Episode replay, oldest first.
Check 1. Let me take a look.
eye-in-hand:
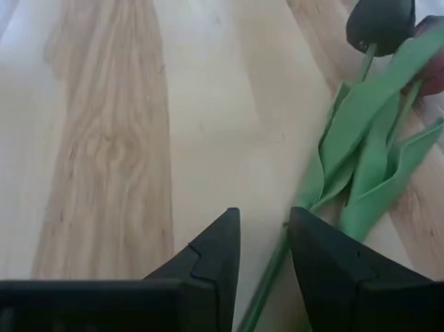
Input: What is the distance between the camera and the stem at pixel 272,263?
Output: The stem at pixel 272,263 lies at roughly 10.4 cm from the camera.
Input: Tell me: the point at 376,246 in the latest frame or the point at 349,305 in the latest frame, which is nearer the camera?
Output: Depth-wise, of the point at 376,246 in the latest frame and the point at 349,305 in the latest frame, the nearer is the point at 349,305 in the latest frame.
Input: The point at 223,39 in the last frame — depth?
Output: Seen from the camera, the point at 223,39 in the last frame lies at a depth of 17.9 cm.
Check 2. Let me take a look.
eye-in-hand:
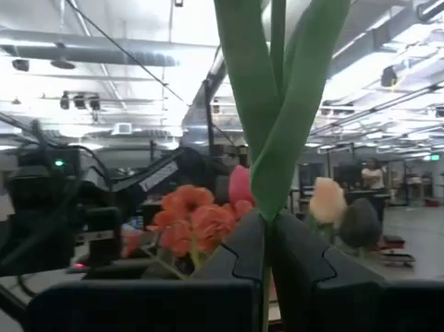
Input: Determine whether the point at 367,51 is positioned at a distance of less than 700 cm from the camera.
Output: Yes.
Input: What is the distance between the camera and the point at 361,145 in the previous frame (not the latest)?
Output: From the lens, the point at 361,145 in the previous frame (not the latest) is about 13.1 cm away.
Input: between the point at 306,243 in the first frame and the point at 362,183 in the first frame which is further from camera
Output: From the camera's viewpoint, the farther of the point at 306,243 in the first frame and the point at 362,183 in the first frame is the point at 362,183 in the first frame.
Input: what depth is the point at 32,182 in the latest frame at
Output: Along the camera's viewing axis, the point at 32,182 in the latest frame is 34.9 cm out.
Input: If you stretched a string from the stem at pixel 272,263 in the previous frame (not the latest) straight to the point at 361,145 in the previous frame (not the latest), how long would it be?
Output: The stem at pixel 272,263 in the previous frame (not the latest) and the point at 361,145 in the previous frame (not the latest) sit about 6.8 cm from each other.
